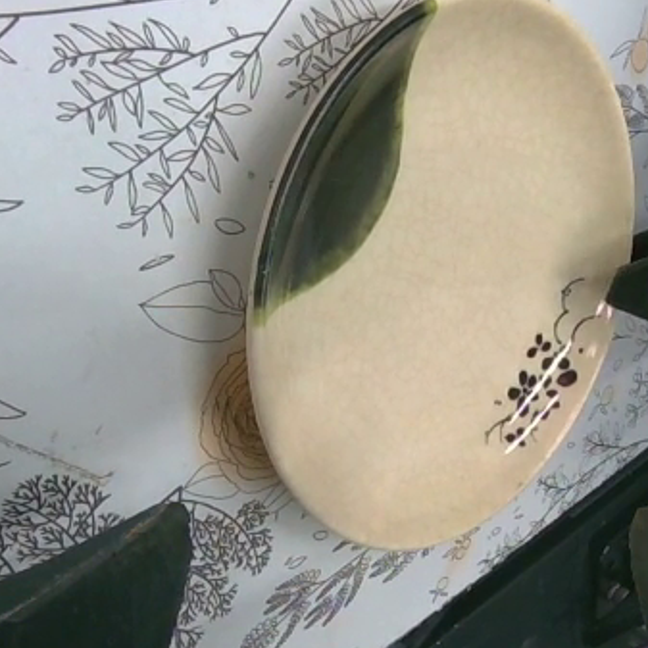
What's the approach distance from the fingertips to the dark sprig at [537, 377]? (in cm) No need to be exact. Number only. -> 10
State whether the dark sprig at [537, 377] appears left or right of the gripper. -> right
